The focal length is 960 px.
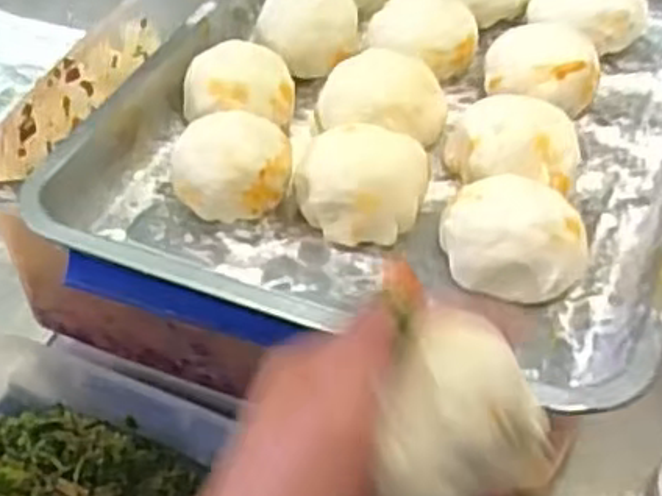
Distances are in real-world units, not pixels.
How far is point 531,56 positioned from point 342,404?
41.0 cm

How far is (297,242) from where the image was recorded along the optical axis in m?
0.563

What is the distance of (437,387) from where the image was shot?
0.296 metres

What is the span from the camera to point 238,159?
55.1cm

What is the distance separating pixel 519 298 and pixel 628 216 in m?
0.107

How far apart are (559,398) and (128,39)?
496mm

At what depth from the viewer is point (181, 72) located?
638 millimetres

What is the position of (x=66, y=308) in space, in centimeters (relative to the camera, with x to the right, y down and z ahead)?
(-19.0, 4.3, 67.3)

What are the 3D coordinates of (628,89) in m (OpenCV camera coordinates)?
(0.197, -0.104, 0.690)

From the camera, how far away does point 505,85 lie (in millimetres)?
639

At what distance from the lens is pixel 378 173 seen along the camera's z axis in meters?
0.546

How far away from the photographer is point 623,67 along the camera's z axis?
0.715m

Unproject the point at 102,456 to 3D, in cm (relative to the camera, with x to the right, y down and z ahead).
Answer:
(-15.7, 14.3, 63.8)

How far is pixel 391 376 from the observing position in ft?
0.977

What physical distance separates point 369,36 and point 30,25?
0.634 meters

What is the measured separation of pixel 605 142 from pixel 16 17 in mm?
804

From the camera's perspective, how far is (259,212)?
0.569 metres

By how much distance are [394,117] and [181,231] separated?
5.72 inches
